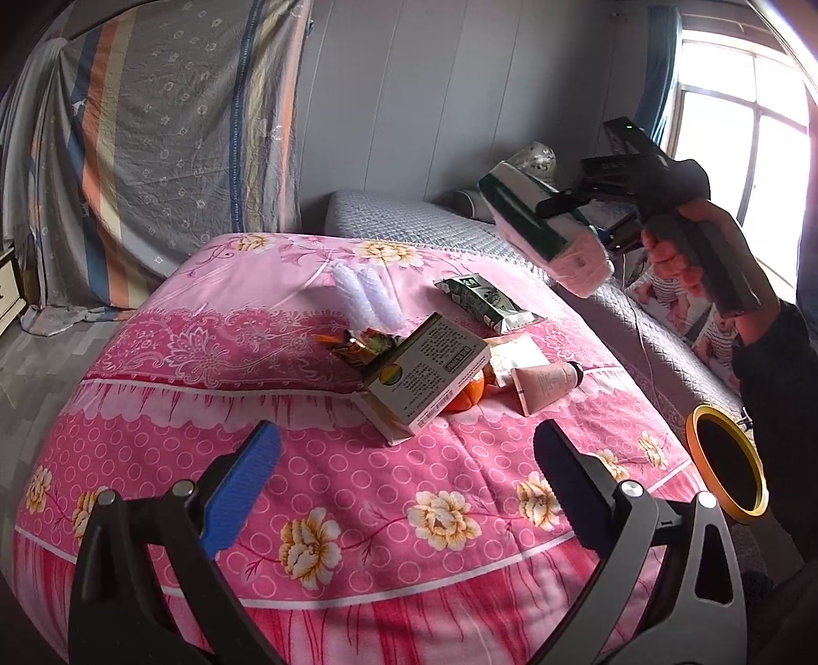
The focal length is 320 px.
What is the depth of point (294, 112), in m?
1.122
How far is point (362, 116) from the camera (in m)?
1.504
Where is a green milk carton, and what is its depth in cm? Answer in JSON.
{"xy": [485, 302], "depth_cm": 40.9}
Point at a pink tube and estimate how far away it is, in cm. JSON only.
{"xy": [544, 383], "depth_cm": 30.9}
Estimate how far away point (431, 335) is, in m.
0.279
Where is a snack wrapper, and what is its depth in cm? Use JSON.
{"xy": [358, 345], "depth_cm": 26.4}
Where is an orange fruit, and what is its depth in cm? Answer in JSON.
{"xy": [468, 396], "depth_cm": 28.1}
